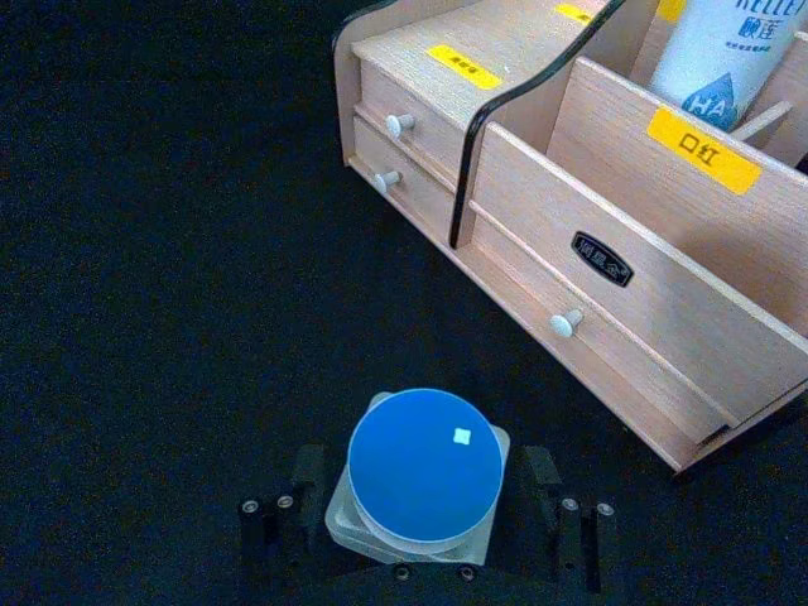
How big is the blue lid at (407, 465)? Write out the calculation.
Actual span ≈ 5.2 cm
Opposite edges: (349, 465), (501, 465)
Span in the image = 501 − 349 = 152 px
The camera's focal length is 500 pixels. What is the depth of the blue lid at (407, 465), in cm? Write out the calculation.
Depth = focal length × actual span / span in the image = 500 × 5.2 / 152 = 17.1 cm
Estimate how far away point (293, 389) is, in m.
0.245
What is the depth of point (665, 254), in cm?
18.3
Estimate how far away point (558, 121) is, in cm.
26.4
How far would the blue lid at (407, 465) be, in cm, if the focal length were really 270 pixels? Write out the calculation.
Depth = focal length × actual span / span in the image = 270 × 5.2 / 152 = 9.2 cm
